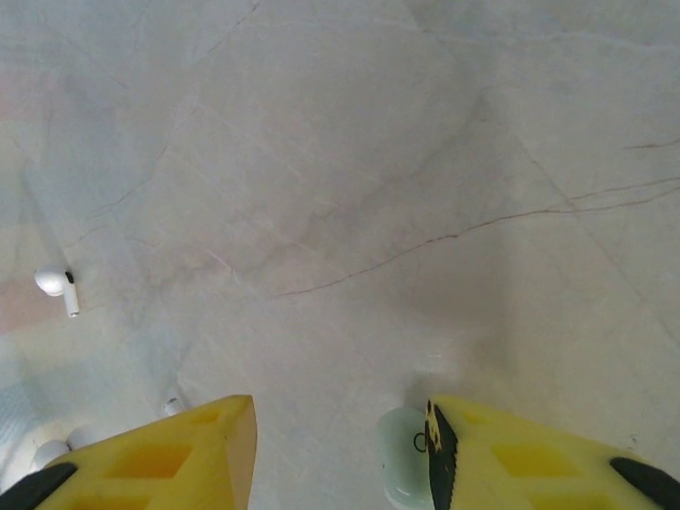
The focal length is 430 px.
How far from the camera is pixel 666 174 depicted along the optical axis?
0.217 feet

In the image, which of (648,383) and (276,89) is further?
(276,89)

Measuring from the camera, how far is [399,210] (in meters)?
0.097

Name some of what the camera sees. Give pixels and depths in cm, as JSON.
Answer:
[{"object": "mint green earbud", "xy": [401, 472], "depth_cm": 10.2}, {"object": "white earbud", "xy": [57, 286], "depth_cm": 23.4}]

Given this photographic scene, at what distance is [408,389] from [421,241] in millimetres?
38

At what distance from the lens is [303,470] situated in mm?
141

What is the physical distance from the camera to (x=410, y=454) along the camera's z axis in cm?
10.3

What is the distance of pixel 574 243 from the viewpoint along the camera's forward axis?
0.076 meters

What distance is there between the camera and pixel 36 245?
0.270 m

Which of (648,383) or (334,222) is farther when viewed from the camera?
(334,222)

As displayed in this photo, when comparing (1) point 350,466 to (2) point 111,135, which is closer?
(1) point 350,466

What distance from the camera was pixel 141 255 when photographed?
0.590ft

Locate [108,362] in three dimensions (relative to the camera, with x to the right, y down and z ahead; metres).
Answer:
(-0.128, 0.060, 0.232)

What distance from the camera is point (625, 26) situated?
0.214 ft

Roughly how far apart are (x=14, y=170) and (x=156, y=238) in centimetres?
17.0

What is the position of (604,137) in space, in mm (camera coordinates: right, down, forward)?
(43, -19, 70)

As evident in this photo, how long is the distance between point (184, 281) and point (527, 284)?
0.410 feet

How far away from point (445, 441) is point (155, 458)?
51 mm
